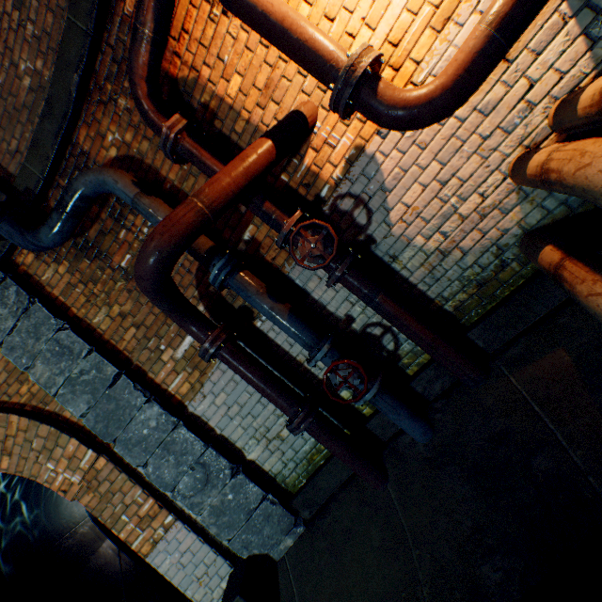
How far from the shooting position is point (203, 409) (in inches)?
125

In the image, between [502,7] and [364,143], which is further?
[364,143]

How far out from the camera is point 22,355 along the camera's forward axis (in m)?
3.10

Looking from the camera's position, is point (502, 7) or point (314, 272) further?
point (314, 272)

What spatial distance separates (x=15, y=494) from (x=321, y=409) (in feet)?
27.4

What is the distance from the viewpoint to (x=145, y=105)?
233cm

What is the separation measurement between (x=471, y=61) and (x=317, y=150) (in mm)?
1117

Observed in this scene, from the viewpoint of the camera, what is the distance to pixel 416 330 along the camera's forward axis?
7.41 feet

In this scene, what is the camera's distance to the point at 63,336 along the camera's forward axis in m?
3.07

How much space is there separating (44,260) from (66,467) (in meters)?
2.19

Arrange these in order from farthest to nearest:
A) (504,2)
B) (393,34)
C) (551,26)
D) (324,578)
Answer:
(324,578)
(393,34)
(551,26)
(504,2)

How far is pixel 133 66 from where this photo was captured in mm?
2227

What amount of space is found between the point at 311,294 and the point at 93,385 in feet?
7.89

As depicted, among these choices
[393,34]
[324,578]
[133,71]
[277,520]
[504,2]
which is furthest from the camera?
[277,520]

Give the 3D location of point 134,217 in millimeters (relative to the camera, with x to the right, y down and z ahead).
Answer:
(-1654, -829, 2998)

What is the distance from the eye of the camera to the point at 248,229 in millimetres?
2754

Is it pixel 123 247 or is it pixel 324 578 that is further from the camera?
pixel 123 247

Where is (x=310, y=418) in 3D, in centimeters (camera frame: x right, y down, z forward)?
(8, 98, 251)

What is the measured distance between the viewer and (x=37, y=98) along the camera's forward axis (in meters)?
2.95

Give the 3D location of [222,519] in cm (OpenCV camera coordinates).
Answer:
(-78, 218, 301)

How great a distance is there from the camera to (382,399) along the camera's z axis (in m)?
2.46

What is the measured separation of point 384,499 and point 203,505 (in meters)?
1.79

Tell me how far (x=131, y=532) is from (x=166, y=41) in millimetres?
4612
